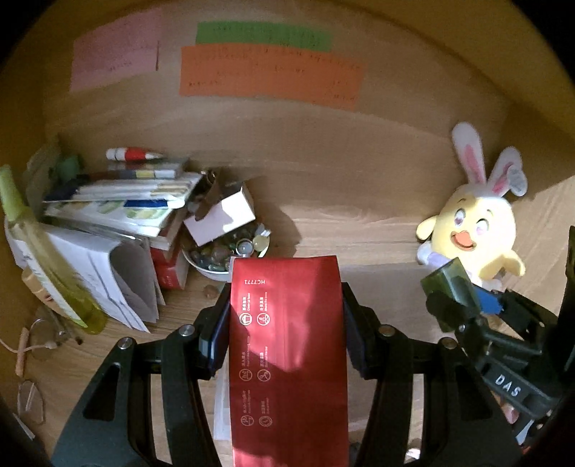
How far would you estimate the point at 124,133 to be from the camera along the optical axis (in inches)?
8.00

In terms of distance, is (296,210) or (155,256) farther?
(296,210)

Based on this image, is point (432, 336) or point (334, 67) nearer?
point (334, 67)

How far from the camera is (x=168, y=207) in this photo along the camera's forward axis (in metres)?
0.17

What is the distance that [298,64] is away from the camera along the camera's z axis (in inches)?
7.47

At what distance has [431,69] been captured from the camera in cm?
18.6

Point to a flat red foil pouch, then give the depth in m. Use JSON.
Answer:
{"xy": [287, 352], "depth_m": 0.087}

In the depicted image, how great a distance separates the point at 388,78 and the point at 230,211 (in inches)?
9.79

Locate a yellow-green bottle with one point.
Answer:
(47,259)

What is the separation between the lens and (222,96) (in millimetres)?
204

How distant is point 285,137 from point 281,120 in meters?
0.02

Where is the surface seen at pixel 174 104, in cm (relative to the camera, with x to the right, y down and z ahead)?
(-13.1, -14.8, 19.9)

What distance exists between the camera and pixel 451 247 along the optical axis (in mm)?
270

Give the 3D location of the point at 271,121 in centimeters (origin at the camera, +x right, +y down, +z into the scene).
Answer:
(-1.9, -12.8, 23.3)

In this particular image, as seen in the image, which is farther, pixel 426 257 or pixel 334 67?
pixel 426 257

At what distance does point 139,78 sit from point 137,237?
0.19 metres

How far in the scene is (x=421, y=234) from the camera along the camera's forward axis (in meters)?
0.35

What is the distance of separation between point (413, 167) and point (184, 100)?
327mm

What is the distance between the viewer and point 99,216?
14.1cm
